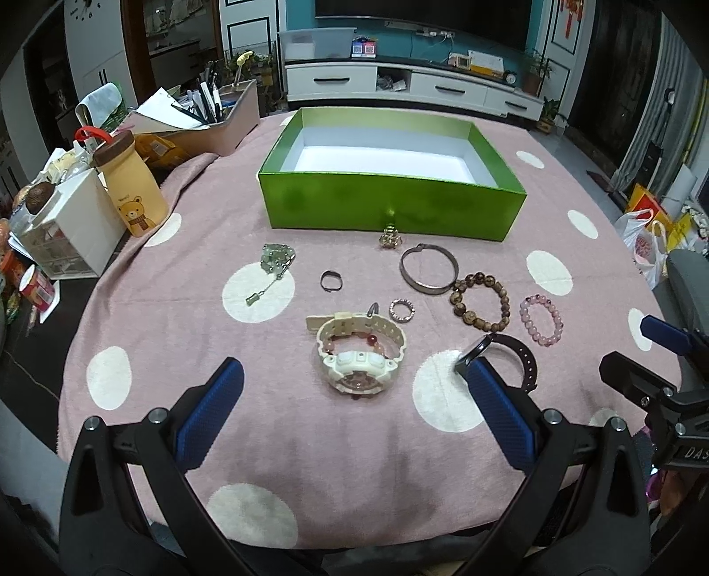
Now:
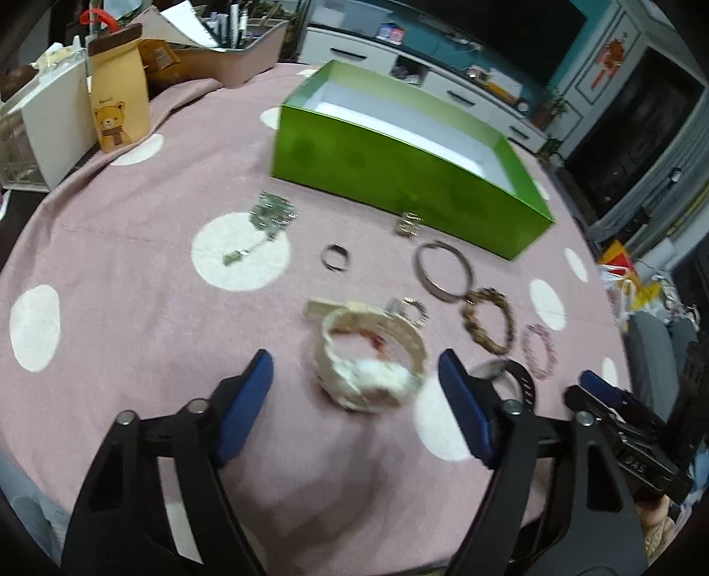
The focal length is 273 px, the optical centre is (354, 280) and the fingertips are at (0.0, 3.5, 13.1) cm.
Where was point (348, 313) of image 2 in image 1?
[336, 321]
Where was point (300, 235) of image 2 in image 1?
[301, 270]
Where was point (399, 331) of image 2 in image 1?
[384, 327]
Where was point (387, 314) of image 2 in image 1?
[368, 316]
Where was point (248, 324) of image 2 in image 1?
[271, 344]
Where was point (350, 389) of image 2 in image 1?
[338, 375]
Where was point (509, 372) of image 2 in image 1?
[504, 345]
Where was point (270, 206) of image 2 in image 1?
[272, 253]
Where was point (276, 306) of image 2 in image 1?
[290, 328]
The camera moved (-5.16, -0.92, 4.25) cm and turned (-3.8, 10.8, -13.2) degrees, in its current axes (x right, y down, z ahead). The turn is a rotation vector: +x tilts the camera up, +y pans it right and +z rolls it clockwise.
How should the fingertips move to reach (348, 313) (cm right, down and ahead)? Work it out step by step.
In image 1: (336, 321)
Lens distortion: small
Without the rotation = (336, 321) rotated by (3.8, -10.8, 13.2) degrees = (277, 292)
Disparity in x = 277 − 348 = -71 px
Pixels from centre = 277 − 354 = -77 px
Depth = (focal length × move right − pixels from centre × move ahead) / disparity = (273 × (-5.16) − (-77) × 4.25) / (-71) = (-1408.68 − (-327.25)) / (-71) = -1081.43 / (-71) = 15.2 cm
Right of the camera = (x − centre x) × depth / focal length = (348 − 354) × 15.2 / 273 = -0.3 cm
Down from the camera = (y − centre y) × depth / focal length = (313 − 280) × 15.2 / 273 = 1.8 cm
Offset = (right, down, depth) − fingertips = (-0.3, 1.8, 15.2) − (0.0, 3.5, 13.1) = (-0.3, -1.7, 2.1) cm
Would closing now pinch that exact spot? no
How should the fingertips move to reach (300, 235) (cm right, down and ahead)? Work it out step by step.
In image 1: (301, 270)
Lens distortion: small
Without the rotation = (301, 270) rotated by (3.8, -10.8, 13.2) degrees = (251, 232)
Disparity in x = 251 − 300 = -49 px
Pixels from centre = 251 − 354 = -103 px
Depth = (focal length × move right − pixels from centre × move ahead) / disparity = (273 × (-5.16) − (-103) × 4.25) / (-49) = (-1408.68 − (-437.75)) / (-49) = -970.93 / (-49) = 19.8 cm
Right of the camera = (x − centre x) × depth / focal length = (300 − 354) × 19.8 / 273 = -3.9 cm
Down from the camera = (y − centre y) × depth / focal length = (235 − 280) × 19.8 / 273 = -3.3 cm
Offset = (right, down, depth) − fingertips = (-3.9, -3.3, 19.8) − (0.0, 3.5, 13.1) = (-3.9, -6.8, 6.7) cm
Would closing now pinch that exact spot? no
